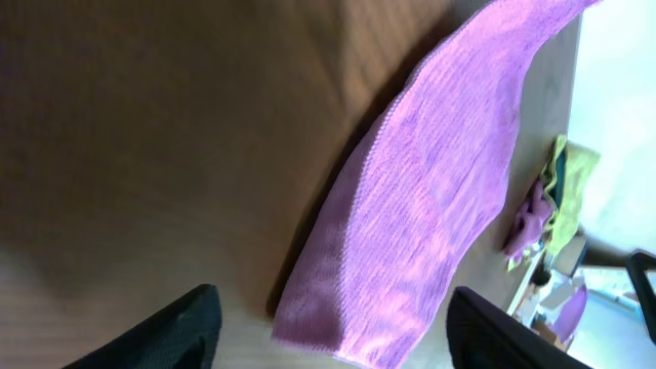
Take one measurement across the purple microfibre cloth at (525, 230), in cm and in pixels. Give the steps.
Real size: about 13.1 cm
Edges: (512, 258), (544, 194)
Size in the image = sqrt((544 - 512)^2 + (258 - 194)^2) = 72 px
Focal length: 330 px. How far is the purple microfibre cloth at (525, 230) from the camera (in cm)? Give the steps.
Distance = focal length * real size / size in the image = 330 * 13.1 / 72 = 60.0 cm
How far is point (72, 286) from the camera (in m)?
0.105
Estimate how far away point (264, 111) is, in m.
0.133
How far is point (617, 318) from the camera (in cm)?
230.5
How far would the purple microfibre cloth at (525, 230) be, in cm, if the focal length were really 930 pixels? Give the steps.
Distance = focal length * real size / size in the image = 930 * 13.1 / 72 = 169.2 cm
